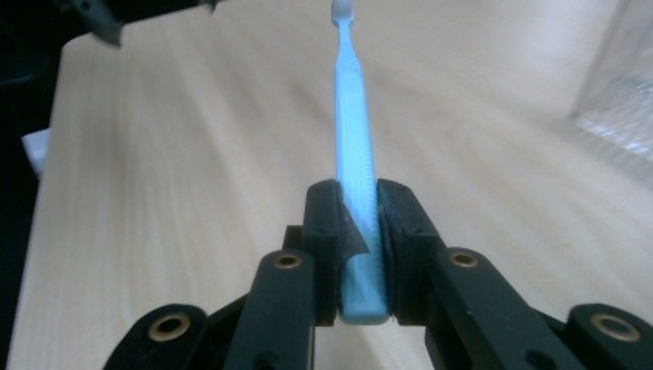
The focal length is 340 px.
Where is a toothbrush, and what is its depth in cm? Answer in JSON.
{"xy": [364, 310], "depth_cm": 7.6}
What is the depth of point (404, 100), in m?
0.252
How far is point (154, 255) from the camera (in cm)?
17.1
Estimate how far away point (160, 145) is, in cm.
23.4
